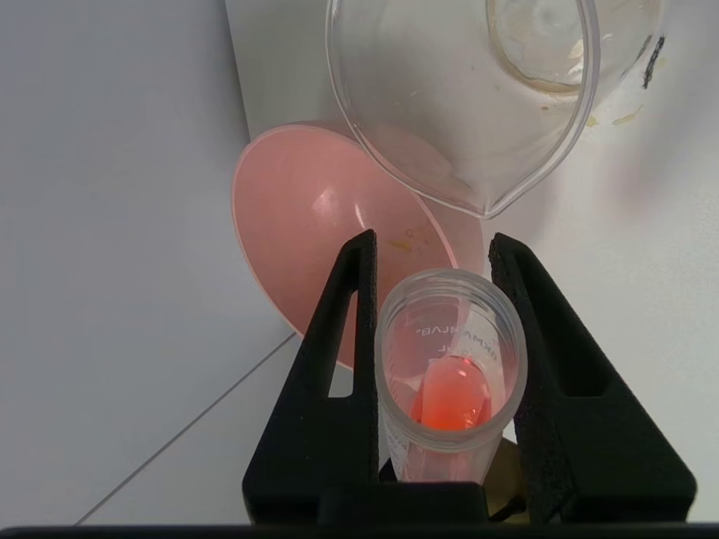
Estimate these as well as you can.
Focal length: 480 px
I'd like the distance from the camera to pixel x=42, y=107. 24.8 centimeters
Work out how far pixel x=176, y=200 is from pixel x=490, y=69. 21.4 centimeters
Say the depth of pixel x=635, y=55. 18.8 centimeters
I'd like the distance from the camera to pixel x=490, y=69. 22.6 centimeters
